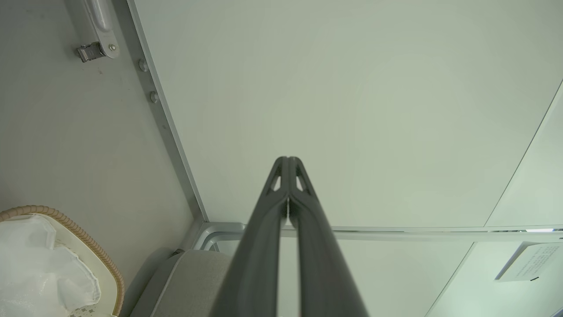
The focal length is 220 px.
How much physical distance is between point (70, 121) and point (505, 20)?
3.242 feet

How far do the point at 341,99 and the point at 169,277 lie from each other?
2.428ft

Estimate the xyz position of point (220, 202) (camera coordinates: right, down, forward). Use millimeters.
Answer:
(-242, 202, 835)

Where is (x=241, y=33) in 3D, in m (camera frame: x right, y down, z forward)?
(-0.103, -0.300, 0.538)

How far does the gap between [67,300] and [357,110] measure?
76.2 cm

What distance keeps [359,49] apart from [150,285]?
901mm

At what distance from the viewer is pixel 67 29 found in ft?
1.409

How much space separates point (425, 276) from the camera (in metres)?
0.917

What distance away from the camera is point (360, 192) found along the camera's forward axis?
74.0cm

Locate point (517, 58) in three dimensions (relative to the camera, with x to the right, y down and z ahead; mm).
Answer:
(566, -222, 477)

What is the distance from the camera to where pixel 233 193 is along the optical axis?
80.3 centimetres

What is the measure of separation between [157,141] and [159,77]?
21.7 cm

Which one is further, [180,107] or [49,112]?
[180,107]

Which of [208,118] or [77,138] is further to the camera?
[208,118]

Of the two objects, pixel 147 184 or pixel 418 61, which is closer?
pixel 418 61

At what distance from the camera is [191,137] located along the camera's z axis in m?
0.704

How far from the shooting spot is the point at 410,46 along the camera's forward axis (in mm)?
502

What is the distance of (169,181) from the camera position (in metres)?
0.767

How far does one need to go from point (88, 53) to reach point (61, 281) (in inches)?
18.85

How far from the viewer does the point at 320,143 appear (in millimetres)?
665

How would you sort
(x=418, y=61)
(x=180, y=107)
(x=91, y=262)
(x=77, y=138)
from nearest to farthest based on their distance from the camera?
(x=91, y=262)
(x=77, y=138)
(x=418, y=61)
(x=180, y=107)

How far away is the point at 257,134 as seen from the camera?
67.5 centimetres

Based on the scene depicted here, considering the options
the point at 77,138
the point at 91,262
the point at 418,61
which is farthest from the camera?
the point at 418,61
